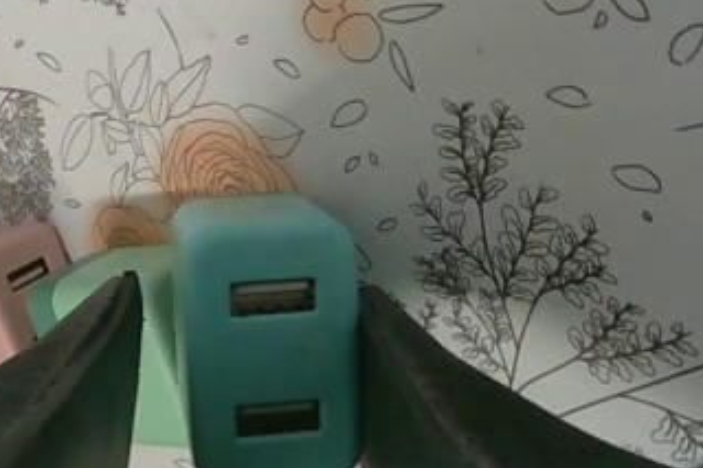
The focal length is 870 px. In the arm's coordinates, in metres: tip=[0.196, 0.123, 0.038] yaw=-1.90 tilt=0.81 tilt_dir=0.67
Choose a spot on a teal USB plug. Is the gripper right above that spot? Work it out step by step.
Teal USB plug: pixel (264, 262)
Spot straight below the gripper: (242, 298)
Offset right in the picture ≈ 0.013 m
Offset up in the picture ≈ 0.016 m
Picture right, in the arm's axes = (cos(yaw), sin(yaw)) = (cos(-1.90), sin(-1.90)) = (-0.323, -0.946)
Picture up, in the arm's axes = (-sin(yaw), cos(yaw)) = (0.946, -0.323)
Move = offset right * picture right + offset up * picture up = 0.013 * (-0.323, -0.946) + 0.016 * (0.946, -0.323) = (0.011, -0.017) m
Target = tip + move = (0.196, 0.123) + (0.011, -0.017) = (0.207, 0.106) m
Length of the move = sqrt(0.011^2 + (-0.017)^2) = 0.02025 m
Lined up (within 0.02 m)? 0.02025 >= 0.02, so no
